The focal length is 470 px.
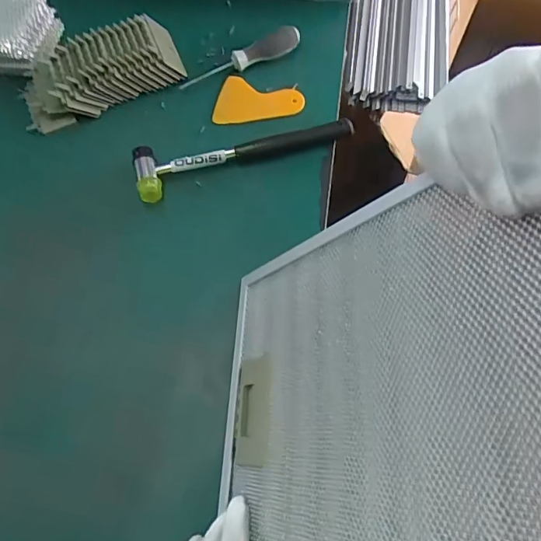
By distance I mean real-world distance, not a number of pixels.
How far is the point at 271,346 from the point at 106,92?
361mm

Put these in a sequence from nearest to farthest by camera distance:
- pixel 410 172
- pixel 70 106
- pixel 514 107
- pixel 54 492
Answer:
pixel 514 107
pixel 54 492
pixel 70 106
pixel 410 172

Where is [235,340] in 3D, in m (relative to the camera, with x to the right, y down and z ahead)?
(-0.034, 0.067, 0.449)

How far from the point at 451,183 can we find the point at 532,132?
4.4 cm

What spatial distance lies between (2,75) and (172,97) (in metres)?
0.210

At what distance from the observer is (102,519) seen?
0.409 m

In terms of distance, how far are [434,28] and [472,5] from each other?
204 mm

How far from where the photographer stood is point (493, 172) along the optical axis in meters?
0.212

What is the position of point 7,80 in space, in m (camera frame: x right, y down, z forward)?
(-0.319, -0.231, 0.565)

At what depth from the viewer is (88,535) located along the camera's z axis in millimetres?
401

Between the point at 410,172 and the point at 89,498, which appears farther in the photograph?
the point at 410,172

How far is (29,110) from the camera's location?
0.543m

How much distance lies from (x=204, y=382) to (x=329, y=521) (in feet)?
0.620

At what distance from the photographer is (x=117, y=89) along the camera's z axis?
1.777 ft

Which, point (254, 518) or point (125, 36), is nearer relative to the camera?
point (254, 518)

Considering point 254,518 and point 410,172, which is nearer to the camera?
point 254,518

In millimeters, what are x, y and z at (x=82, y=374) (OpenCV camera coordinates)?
(-181, 100, 449)

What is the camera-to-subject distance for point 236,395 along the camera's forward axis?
16.32 inches

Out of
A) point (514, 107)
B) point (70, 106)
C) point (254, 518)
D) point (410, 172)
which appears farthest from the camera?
point (410, 172)

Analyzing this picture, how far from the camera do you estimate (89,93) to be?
530mm

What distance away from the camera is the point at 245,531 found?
1.127ft

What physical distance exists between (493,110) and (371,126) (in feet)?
2.464

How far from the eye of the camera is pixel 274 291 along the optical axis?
1.340 feet
